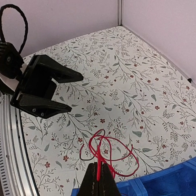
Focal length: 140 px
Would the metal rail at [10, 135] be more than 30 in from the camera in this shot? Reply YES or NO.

NO.

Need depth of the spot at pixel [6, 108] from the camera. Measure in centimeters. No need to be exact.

50

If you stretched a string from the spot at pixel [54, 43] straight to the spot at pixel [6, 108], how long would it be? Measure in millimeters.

512

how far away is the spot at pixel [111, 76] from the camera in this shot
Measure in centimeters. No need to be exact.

57

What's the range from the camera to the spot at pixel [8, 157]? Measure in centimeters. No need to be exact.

38

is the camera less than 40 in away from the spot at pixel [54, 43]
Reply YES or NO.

YES.

